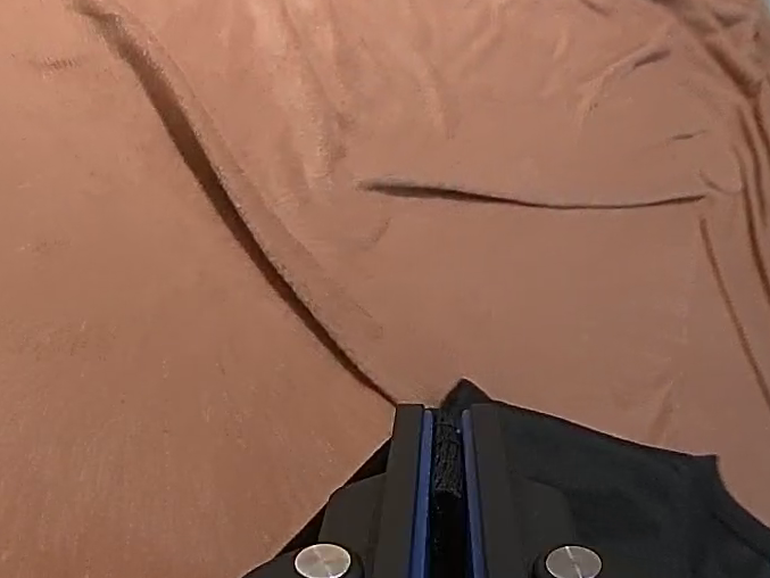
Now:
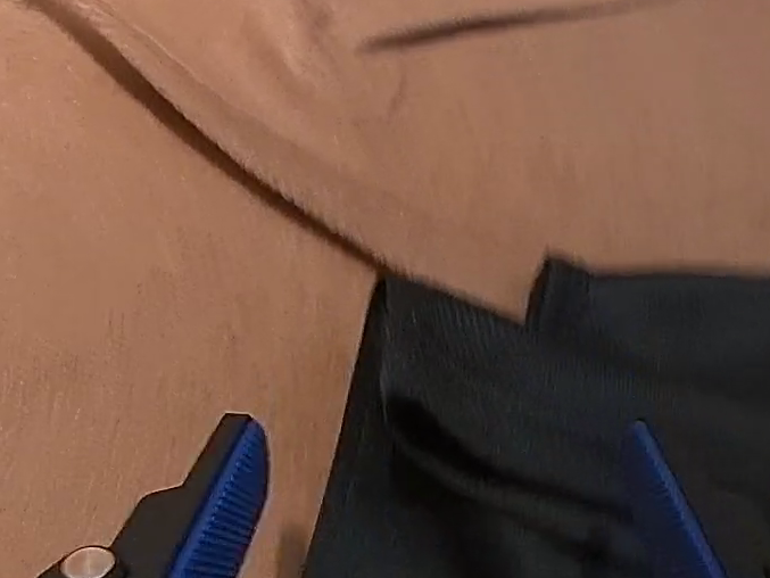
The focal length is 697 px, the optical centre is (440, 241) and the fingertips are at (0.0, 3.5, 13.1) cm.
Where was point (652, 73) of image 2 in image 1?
[571, 266]
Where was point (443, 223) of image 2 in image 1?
[390, 335]
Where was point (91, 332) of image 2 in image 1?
[122, 322]
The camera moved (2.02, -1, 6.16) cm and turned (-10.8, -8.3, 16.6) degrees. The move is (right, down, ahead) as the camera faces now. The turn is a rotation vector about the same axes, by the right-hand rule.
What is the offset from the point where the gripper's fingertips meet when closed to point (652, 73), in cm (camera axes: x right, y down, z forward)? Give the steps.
Match in image 1: (571, 266)
Lens distortion: too large to triangulate
Depth ≈ 25.0 cm
Right of the camera ≈ 8.0 cm
Down from the camera ≈ -6.4 cm
Offset = (right, down, depth) − fingertips = (8.0, -6.4, 25.0) − (0.0, 3.5, 13.1) = (8.0, -9.9, 11.9) cm
Between the fingers? no
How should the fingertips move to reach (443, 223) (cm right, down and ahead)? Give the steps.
Match in image 1: (390, 335)
Lens distortion: small
Corrected for the turn = (390, 335) rotated by (10.8, 8.3, -16.6) degrees = (500, 200)
Shift in x = 500 − 443 = 57 px
Pixels from centre = 500 − 440 = 60 px
Depth = (focal length × move right − pixels from centre × move ahead) / shift = (697 × 2.02 − 60 × 6.16) / 57 = (1407.94 − 369.6) / 57 = 1038.34 / 57 = 18.2 cm
Right of the camera = (x − centre x) × depth / focal length = (443 − 440) × 18.2 / 697 = 0.1 cm
Down from the camera = (y − centre y) × depth / focal length = (223 − 241) × 18.2 / 697 = -0.5 cm
Offset = (right, down, depth) − fingertips = (0.1, -0.5, 18.2) − (0.0, 3.5, 13.1) = (0.1, -4.0, 5.1) cm
Between the fingers? no
